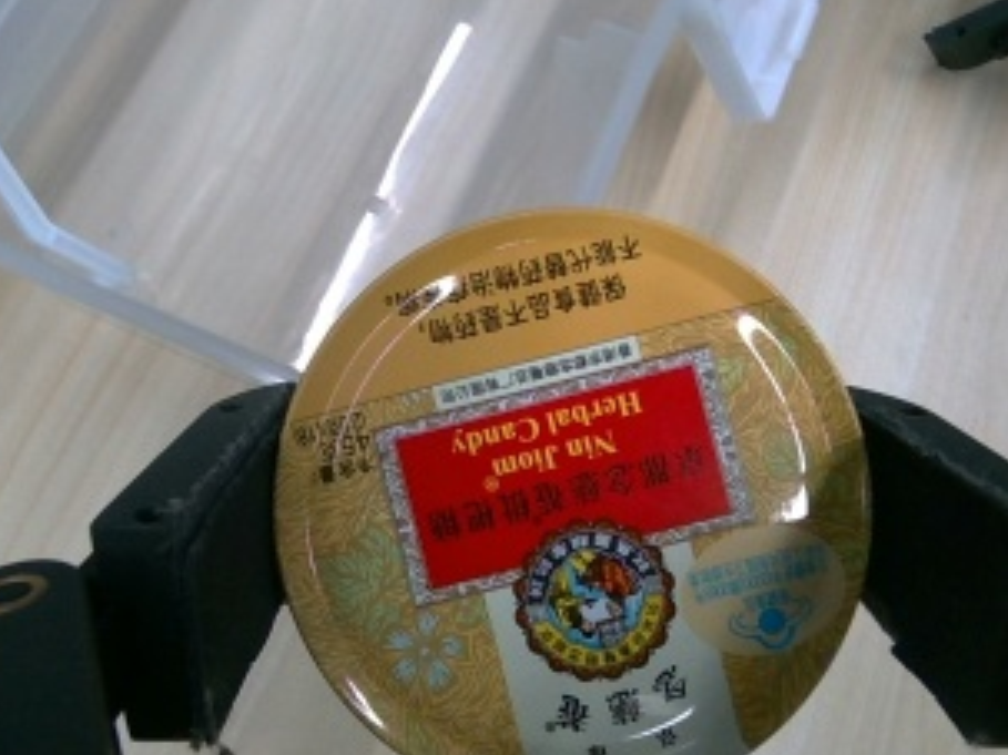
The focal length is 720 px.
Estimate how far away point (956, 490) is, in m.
0.07
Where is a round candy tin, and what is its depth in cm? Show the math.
Location: (570, 493)
Edges: (277, 490), (863, 498)
Size in pixels = sqrt((863 - 277)^2 + (498 - 490)^2) = 586 px
True size: about 6.6 cm
Distance = focal length * true size / size in pixels = 720 * 6.6 / 586 = 8.1 cm
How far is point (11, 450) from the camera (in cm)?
23.6
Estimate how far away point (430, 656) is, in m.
0.08
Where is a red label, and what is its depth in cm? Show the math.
Location: (597, 457)
Edges: (415, 515), (712, 440)
Size in pixels = sqrt((712 - 415)^2 + (515 - 440)^2) = 306 px
True size: about 3.4 cm
Distance = focal length * true size / size in pixels = 720 * 3.4 / 306 = 8.0 cm
